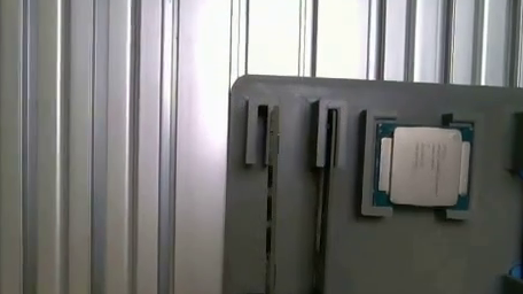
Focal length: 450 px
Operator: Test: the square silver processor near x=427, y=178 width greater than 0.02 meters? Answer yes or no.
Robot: Yes.
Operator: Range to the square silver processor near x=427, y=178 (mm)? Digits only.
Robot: 241
